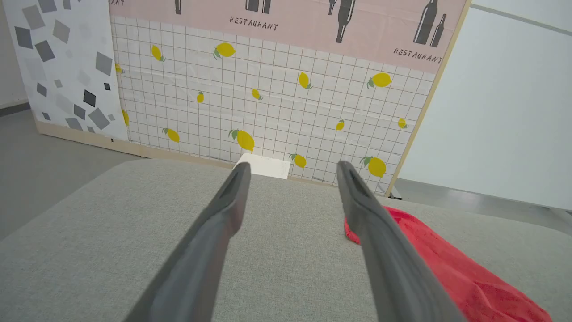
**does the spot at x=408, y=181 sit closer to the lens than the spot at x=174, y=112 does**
No

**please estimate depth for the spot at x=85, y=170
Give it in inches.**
32.7 inches

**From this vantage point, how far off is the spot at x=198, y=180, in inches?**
15.2 inches

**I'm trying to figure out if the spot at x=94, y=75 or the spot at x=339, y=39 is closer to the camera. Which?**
The spot at x=339, y=39

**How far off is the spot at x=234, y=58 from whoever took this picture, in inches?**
29.2 inches

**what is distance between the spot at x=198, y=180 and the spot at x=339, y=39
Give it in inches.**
23.6 inches

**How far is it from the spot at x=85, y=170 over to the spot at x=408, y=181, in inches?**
54.4 inches

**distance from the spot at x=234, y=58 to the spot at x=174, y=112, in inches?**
12.7 inches

